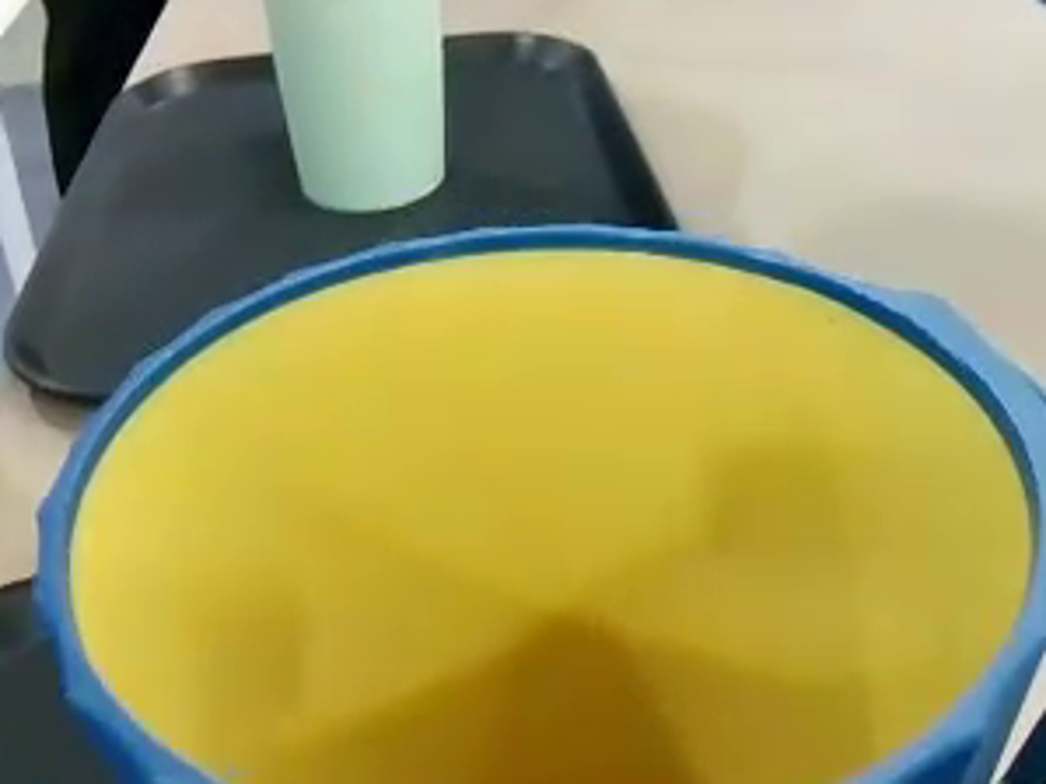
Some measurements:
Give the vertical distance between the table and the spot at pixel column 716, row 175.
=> 0.0 cm
